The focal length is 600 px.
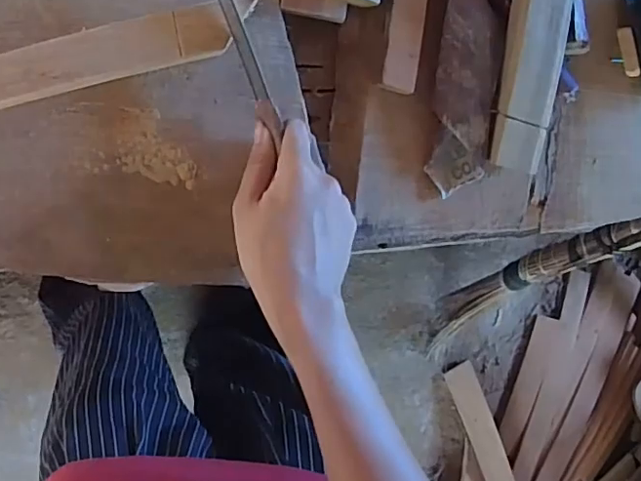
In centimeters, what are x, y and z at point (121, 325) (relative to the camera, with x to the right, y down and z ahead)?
(-24.0, 10.5, 69.8)

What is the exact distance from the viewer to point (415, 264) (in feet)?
4.682

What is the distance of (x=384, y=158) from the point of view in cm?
46.8

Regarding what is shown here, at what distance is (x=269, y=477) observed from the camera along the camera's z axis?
1.618ft

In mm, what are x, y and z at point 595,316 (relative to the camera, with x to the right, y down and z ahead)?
(813, 208, 1599)

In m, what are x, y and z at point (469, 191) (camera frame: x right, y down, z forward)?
(0.124, -0.039, 0.484)

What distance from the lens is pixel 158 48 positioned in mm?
380

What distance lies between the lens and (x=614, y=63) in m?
0.508

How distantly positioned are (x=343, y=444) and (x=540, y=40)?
1.086 ft

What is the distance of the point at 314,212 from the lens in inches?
14.83

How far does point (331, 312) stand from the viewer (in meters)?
0.386

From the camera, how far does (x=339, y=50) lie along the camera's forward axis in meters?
0.462

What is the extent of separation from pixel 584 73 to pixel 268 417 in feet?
1.501

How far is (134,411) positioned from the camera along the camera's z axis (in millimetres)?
547
